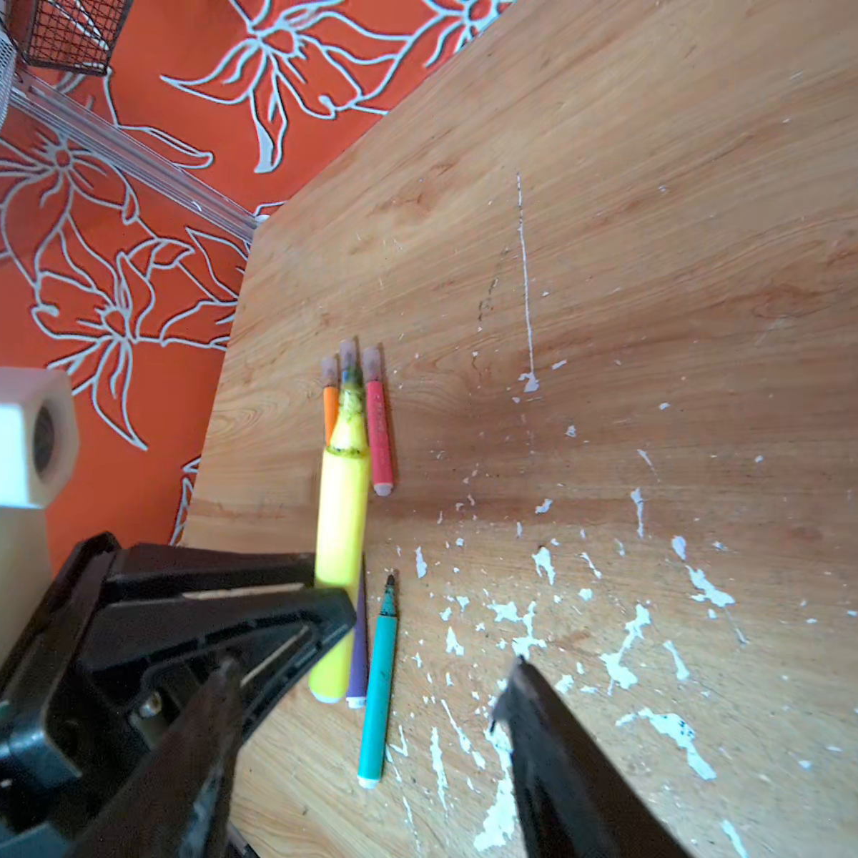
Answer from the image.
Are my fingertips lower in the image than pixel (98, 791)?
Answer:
no
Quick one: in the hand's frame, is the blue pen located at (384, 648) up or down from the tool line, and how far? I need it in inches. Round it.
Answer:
down: 8
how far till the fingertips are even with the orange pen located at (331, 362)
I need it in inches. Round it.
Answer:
16
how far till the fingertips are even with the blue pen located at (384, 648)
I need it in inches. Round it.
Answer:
7
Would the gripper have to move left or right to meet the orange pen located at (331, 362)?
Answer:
left
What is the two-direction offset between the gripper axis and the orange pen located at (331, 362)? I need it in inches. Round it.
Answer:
left: 2 and down: 4
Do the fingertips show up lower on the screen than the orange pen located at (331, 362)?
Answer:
yes
